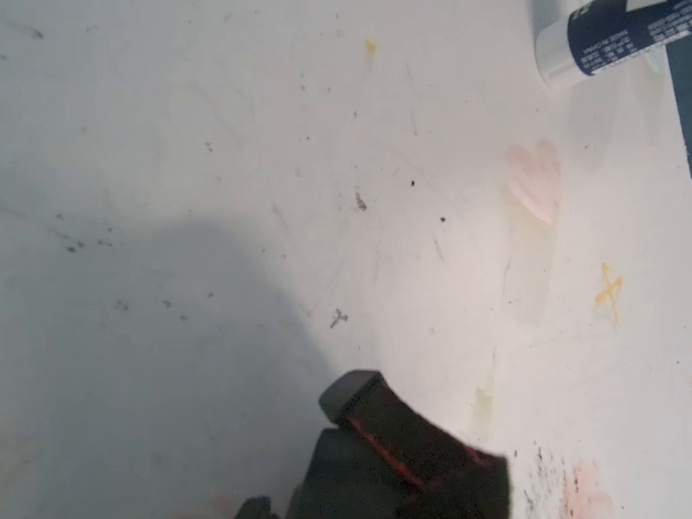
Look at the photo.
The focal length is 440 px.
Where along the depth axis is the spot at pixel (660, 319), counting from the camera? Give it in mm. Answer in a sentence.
In camera coordinates, the spot at pixel (660, 319) has a depth of 229 millimeters.

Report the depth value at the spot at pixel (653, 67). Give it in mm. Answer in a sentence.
The spot at pixel (653, 67) has a depth from the camera of 249 millimeters.

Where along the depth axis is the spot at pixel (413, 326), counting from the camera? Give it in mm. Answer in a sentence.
Looking through the camera, the spot at pixel (413, 326) is about 137 millimeters away.

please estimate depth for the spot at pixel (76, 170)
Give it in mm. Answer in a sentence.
The spot at pixel (76, 170) is at a depth of 91 millimeters.

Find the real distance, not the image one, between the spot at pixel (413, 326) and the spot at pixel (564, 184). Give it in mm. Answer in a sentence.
The spot at pixel (413, 326) and the spot at pixel (564, 184) sit about 102 millimeters from each other.

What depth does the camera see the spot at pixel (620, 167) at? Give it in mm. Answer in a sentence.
The estimated depth of the spot at pixel (620, 167) from the camera is 218 millimeters.

